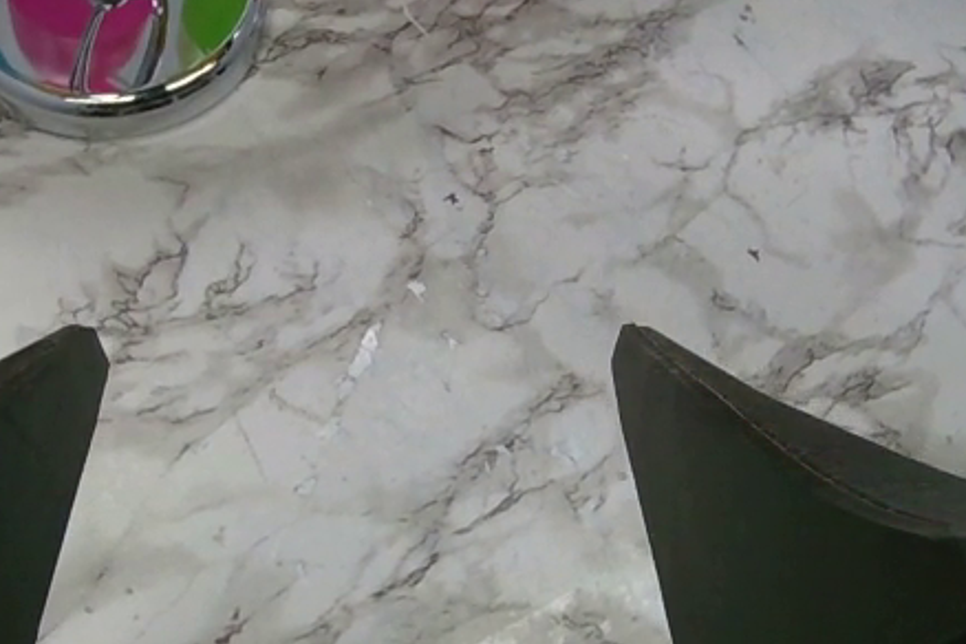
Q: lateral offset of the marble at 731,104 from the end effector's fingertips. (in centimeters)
18.1 cm right, roughly.
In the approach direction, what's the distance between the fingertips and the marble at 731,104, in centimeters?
That'd be 25.9 cm.
